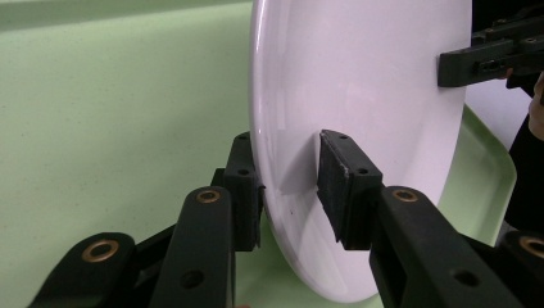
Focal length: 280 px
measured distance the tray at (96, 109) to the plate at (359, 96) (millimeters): 130
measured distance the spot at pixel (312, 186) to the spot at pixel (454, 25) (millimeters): 159
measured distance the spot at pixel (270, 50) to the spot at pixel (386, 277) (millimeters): 69
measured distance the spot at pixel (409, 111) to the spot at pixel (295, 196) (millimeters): 121
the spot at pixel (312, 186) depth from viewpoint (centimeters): 11.1
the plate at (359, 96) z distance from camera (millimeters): 141
